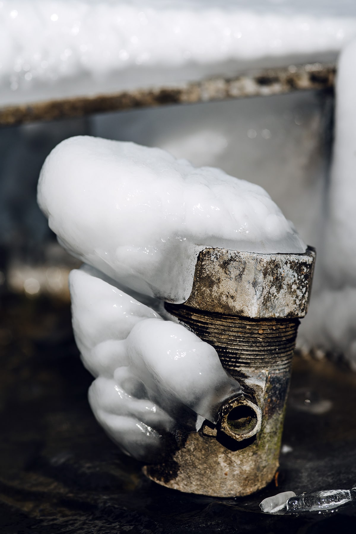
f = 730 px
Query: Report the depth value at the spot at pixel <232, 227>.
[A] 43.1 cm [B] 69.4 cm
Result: A
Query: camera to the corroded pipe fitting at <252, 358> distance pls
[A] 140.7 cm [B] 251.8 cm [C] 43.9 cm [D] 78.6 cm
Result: C
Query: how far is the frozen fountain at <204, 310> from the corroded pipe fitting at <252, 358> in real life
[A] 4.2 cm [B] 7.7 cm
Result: A
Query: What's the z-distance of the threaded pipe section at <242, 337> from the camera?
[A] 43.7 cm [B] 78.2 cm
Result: A
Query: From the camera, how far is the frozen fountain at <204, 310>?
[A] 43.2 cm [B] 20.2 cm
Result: A
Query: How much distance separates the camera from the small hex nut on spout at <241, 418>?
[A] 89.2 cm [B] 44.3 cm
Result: B
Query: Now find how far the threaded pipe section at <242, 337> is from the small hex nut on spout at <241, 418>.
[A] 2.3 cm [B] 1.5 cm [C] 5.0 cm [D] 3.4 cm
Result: C
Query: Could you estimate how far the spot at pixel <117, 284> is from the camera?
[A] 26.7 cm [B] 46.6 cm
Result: B
